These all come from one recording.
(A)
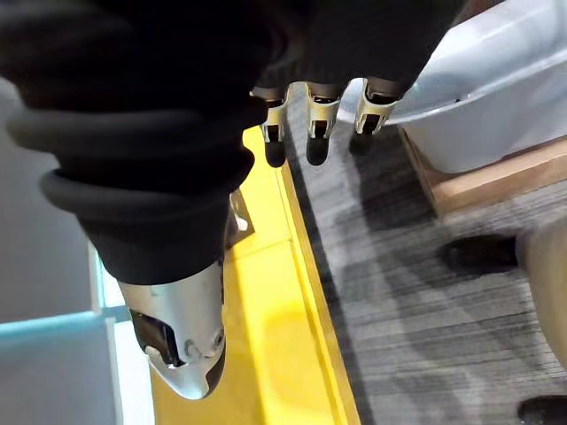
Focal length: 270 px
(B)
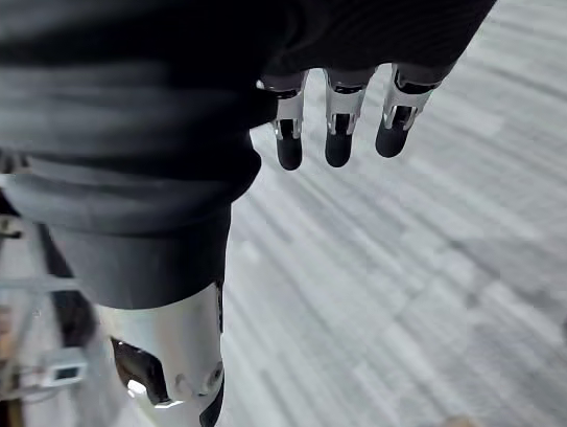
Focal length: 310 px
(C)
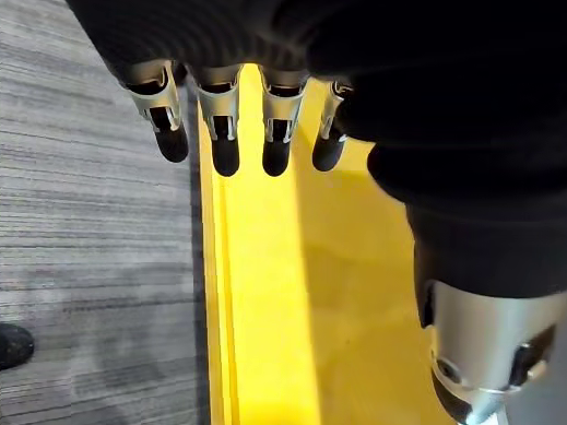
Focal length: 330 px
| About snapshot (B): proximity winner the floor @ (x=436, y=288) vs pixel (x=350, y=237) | the floor @ (x=436, y=288) |
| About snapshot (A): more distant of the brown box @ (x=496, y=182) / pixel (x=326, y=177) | pixel (x=326, y=177) |
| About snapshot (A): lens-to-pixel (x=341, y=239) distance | 63.4 cm |
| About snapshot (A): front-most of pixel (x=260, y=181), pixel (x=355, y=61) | pixel (x=355, y=61) |
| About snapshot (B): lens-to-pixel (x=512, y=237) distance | 51.8 cm |
